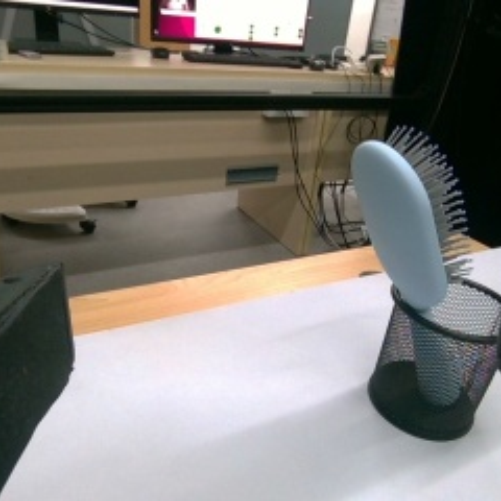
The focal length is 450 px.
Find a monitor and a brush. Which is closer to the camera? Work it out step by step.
Monitor: pixel (228, 26), depth ~ 166.5 cm
Brush: pixel (403, 172), depth ~ 24.2 cm
Compare the depths: 24.2 < 166.5
Closer: brush
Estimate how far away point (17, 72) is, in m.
1.141
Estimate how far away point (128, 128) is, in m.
1.378
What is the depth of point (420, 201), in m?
0.243
